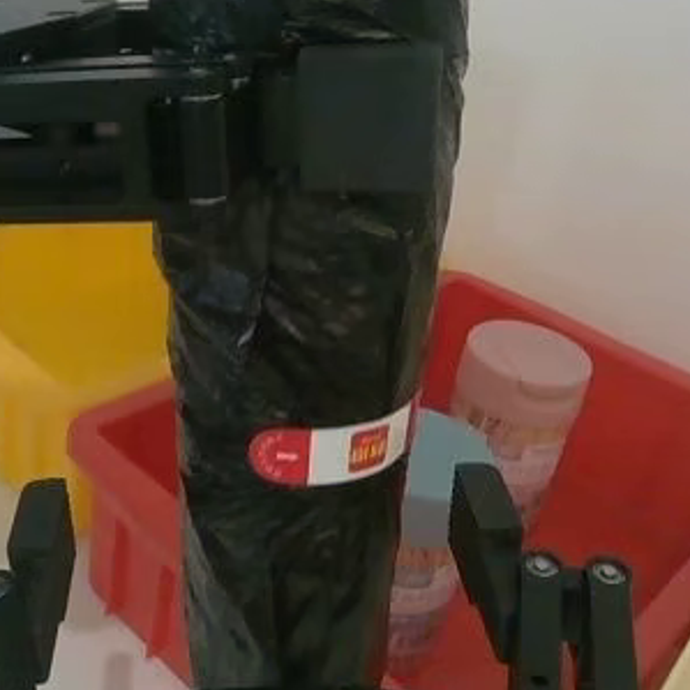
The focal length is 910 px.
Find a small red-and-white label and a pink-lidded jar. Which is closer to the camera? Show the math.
Small red-and-white label: at (331, 446), depth: about 13.5 cm
Pink-lidded jar: at (513, 400), depth: about 34.2 cm
Compare the depths: 13.5 < 34.2
Closer to the camera: small red-and-white label
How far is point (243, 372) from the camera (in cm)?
13.2
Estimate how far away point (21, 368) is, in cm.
33.1
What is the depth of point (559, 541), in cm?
38.0
